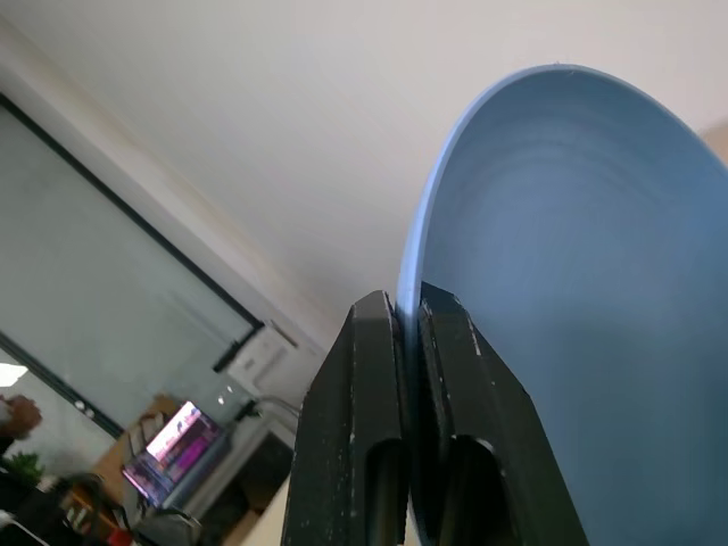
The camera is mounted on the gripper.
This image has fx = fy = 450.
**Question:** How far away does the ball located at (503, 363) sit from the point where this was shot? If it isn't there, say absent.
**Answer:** absent

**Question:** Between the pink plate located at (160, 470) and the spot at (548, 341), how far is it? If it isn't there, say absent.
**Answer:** absent

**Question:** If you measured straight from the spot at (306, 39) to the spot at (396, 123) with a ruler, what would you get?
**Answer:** Around 21.7 centimetres

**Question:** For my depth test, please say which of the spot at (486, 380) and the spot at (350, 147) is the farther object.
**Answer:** The spot at (350, 147)

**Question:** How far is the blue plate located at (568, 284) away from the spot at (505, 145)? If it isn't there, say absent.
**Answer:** Around 5.2 centimetres

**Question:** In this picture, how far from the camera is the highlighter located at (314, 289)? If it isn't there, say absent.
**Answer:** absent

